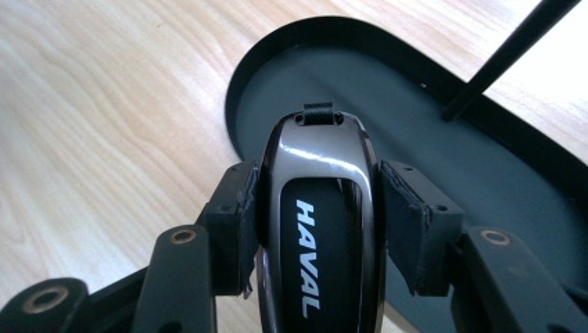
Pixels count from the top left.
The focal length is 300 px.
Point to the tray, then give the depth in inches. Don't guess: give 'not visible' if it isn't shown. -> (486, 181), 9 inches
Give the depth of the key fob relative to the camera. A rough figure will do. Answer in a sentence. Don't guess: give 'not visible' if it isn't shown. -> I'd estimate 3 inches.
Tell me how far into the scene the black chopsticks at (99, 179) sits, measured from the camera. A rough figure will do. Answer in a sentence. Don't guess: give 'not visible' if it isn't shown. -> not visible
